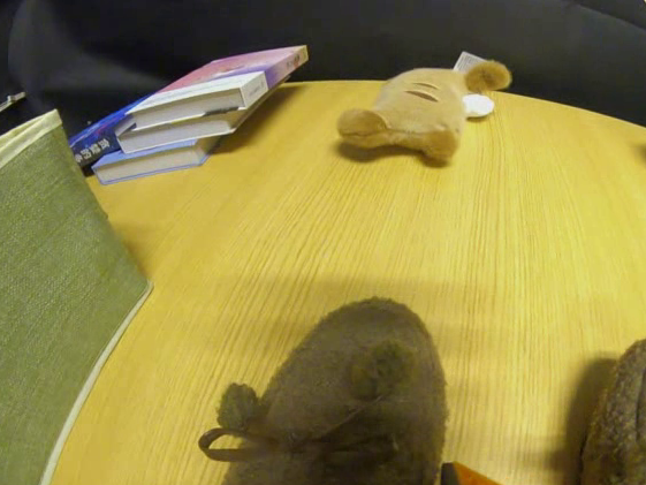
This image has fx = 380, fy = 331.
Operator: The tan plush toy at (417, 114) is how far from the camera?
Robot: About 33.5 centimetres.
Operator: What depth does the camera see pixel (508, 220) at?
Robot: About 28.0 centimetres.
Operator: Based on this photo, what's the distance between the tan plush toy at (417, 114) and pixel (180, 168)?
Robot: About 27.0 centimetres.
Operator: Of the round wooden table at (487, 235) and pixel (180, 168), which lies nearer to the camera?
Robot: The round wooden table at (487, 235).
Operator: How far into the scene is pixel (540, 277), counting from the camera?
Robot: About 23.0 centimetres.
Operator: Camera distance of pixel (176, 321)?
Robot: About 25.2 centimetres.
